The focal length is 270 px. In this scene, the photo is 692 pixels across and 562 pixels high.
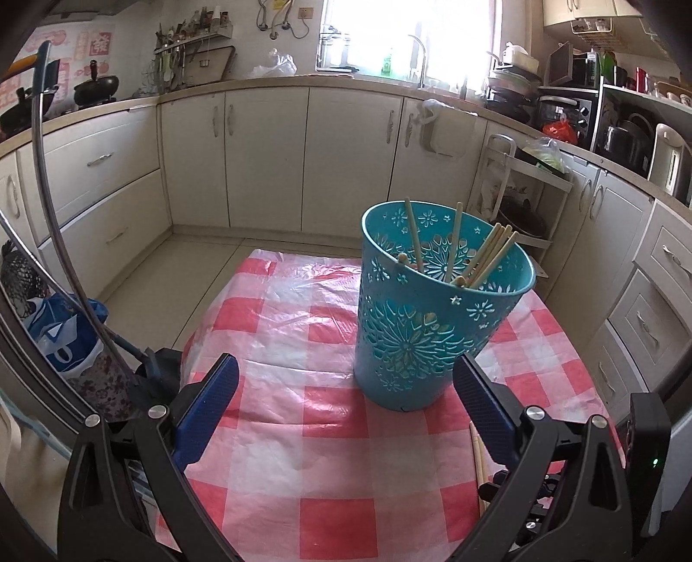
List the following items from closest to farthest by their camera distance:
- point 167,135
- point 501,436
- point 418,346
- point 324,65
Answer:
point 501,436 → point 418,346 → point 167,135 → point 324,65

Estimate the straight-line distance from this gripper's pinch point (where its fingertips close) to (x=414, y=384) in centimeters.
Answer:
9.4

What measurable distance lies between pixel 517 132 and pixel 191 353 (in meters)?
1.326

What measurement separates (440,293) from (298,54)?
1696 mm

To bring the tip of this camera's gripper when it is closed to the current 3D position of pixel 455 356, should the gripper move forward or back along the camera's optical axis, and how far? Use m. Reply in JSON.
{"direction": "forward", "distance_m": 0.033}

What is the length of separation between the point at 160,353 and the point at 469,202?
53.01 inches

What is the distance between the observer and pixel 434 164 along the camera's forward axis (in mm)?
996

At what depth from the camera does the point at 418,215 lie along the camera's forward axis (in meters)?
0.230

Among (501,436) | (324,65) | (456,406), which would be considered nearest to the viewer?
(501,436)

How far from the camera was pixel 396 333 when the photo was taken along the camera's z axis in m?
0.167

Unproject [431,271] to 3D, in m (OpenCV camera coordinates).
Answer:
(0.086, -0.010, 0.253)

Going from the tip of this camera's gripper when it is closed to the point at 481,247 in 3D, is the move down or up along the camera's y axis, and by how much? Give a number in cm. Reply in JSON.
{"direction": "up", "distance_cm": 6.3}

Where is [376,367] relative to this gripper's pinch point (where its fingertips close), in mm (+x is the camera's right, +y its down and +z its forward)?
(26, 34, 74)

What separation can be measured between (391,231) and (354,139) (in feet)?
2.978

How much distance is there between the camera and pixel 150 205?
1005mm

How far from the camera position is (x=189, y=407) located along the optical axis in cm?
6.9

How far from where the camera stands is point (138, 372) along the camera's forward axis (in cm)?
53.5

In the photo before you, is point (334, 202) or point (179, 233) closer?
point (334, 202)

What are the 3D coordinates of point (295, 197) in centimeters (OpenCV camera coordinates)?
(-21.8, -37.4, 113.3)

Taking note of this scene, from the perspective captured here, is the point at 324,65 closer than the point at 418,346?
No

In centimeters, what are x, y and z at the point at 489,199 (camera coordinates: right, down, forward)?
(60.4, -34.2, 95.4)

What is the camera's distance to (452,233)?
23.2 centimetres

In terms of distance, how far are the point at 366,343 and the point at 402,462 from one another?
11.2 centimetres

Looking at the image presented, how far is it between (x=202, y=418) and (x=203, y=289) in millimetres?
1035

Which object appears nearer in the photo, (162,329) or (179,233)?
(162,329)

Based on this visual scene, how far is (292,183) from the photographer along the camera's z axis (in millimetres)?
1094

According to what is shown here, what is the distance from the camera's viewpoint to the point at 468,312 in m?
0.134
